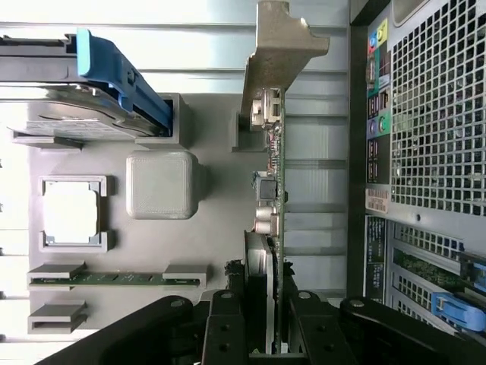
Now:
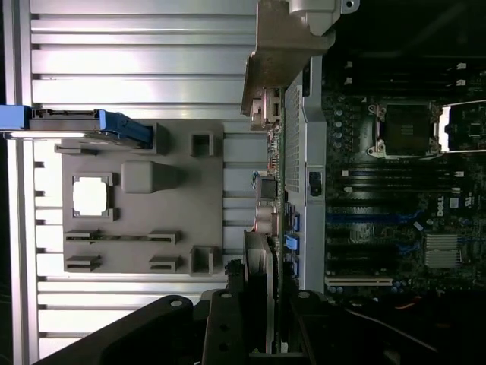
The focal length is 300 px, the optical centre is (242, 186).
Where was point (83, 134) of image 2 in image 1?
[45, 91]
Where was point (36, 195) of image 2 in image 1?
out of view
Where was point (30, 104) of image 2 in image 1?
out of view
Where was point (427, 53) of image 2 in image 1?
out of view
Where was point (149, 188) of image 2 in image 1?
[187, 209]
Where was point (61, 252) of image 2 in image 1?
[28, 298]
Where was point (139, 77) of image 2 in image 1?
[148, 29]
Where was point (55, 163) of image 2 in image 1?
[19, 162]
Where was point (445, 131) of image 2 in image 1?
out of view
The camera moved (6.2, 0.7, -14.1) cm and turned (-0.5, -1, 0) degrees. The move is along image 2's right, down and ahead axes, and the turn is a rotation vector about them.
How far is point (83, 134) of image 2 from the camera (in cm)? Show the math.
Same point in image 1: (45, 91)
Lens distortion: small
Without the rotation = (45, 91) rotated by (0.5, 1, 0) degrees = (52, 89)
Disparity in y = 89 − 134 = -45 px
Pixels from centre = 89 − 186 = -97 px
Depth = (focal length × move down − pixels from centre × move ahead) ÷ disparity = (300 × 0.7 − (-97) × (-14.1)) ÷ (-45) = (210 − 1367.7) ÷ (-45) = -1157.7 ÷ (-45) = 25.7 cm
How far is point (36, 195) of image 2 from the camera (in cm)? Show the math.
Same point in image 1: out of view, so can't triangulate
Depth by eye ≈ 41.4 cm
